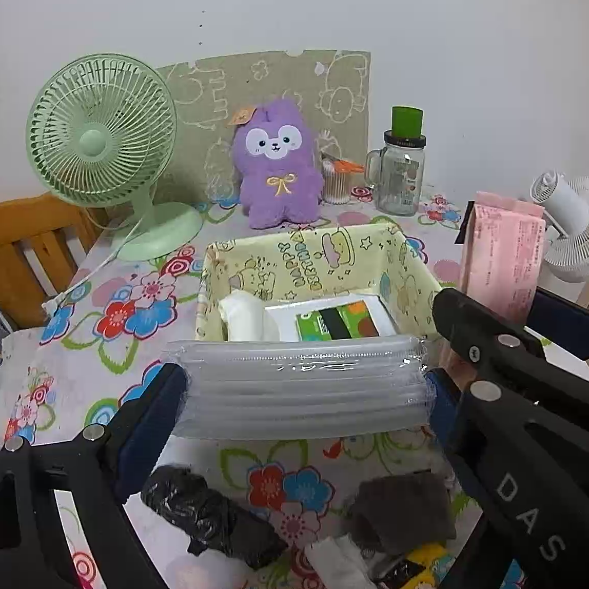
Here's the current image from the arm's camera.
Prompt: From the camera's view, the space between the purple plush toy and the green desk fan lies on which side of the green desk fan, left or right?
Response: right

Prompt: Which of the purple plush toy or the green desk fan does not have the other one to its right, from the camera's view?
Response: the purple plush toy

